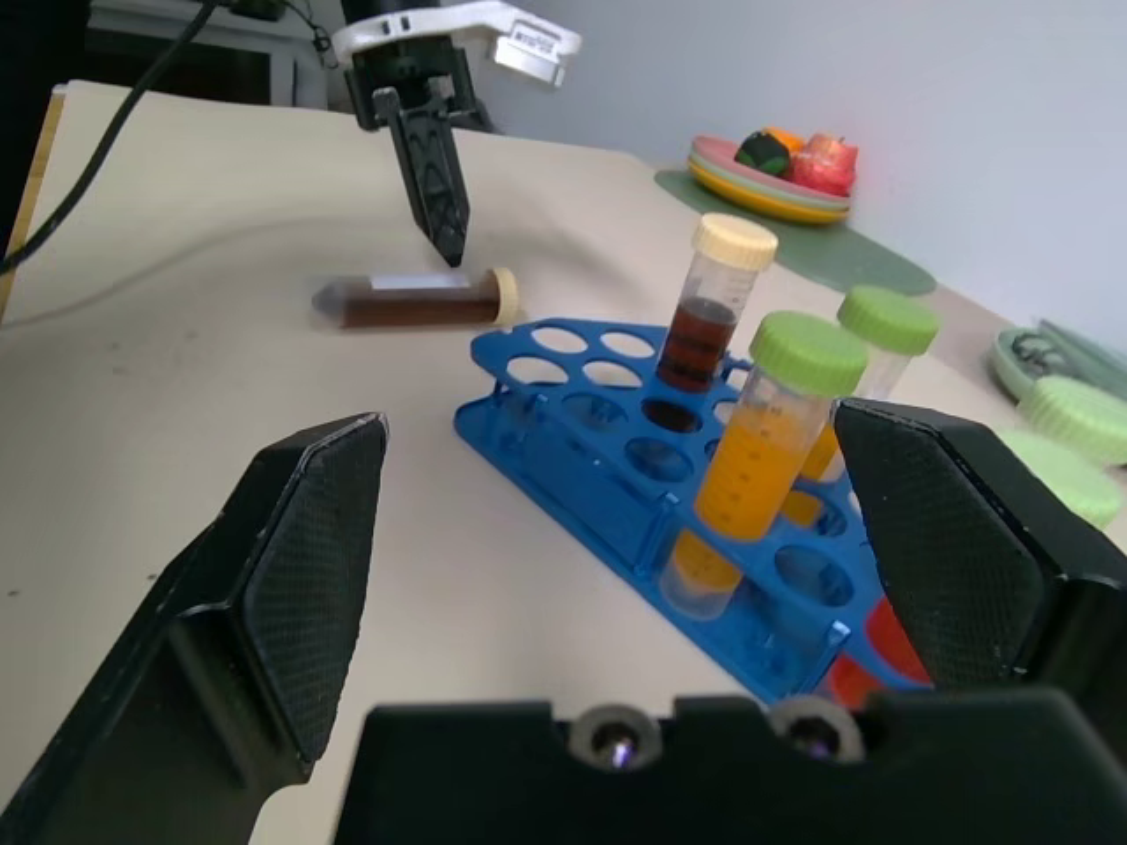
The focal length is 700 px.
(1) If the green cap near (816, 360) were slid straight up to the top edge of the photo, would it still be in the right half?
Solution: yes
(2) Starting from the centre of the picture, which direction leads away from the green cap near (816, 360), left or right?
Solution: left
